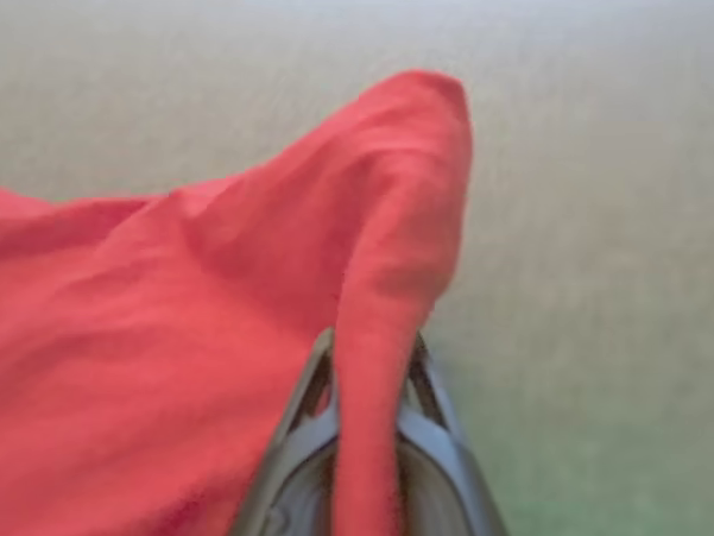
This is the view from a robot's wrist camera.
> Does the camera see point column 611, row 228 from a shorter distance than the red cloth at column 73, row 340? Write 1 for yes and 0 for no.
0
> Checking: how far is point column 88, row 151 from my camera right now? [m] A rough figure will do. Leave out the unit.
0.24
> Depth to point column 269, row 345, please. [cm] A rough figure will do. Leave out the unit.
13
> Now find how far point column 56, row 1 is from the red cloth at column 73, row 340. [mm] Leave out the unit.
373
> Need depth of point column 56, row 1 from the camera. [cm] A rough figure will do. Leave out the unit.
41
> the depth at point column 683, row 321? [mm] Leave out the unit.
149
